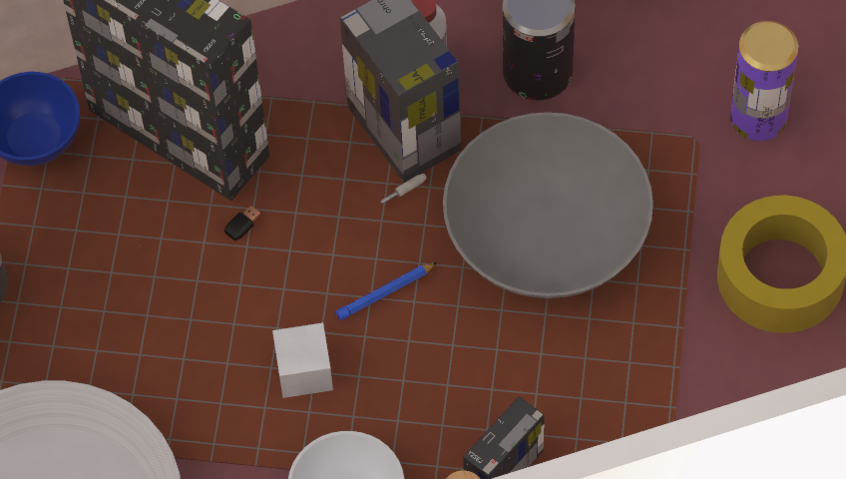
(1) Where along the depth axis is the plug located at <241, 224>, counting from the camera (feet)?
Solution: Depth: 9.2 ft.
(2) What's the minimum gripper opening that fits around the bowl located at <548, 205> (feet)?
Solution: Maybe 0.6 ft.
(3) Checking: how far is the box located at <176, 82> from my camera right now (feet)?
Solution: I'd say 8.9 ft.
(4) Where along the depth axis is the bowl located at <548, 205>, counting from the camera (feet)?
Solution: That's 9.3 ft.
